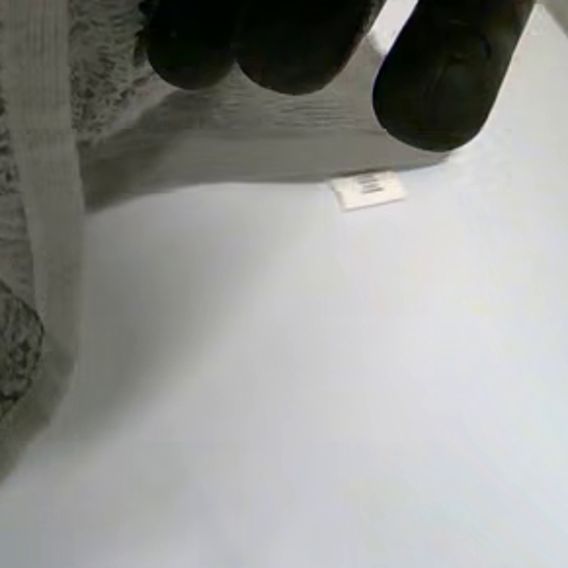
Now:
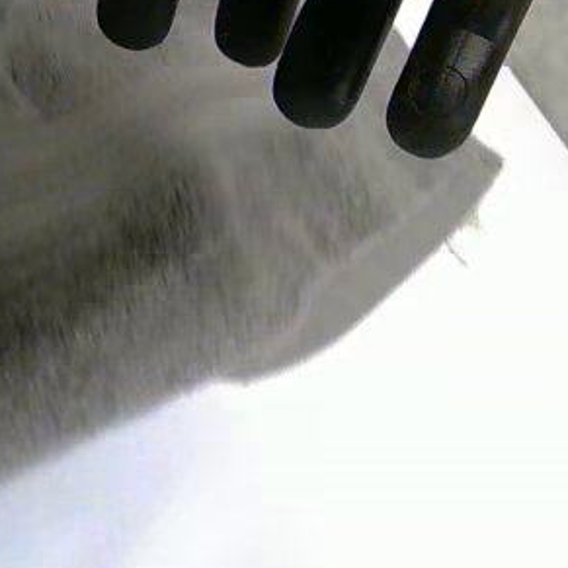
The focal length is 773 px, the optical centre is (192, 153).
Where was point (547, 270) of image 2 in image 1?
out of view
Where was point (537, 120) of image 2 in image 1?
out of view
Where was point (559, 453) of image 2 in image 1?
out of view
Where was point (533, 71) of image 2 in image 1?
out of view
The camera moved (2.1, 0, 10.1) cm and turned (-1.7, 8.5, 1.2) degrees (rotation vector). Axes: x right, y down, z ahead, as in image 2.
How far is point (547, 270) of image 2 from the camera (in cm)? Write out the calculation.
Match in image 1: out of view, so can't triangulate
Depth by eye ≈ 42.7 cm
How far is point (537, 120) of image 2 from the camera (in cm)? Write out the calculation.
Match in image 1: out of view, so can't triangulate
Depth by eye ≈ 54.7 cm
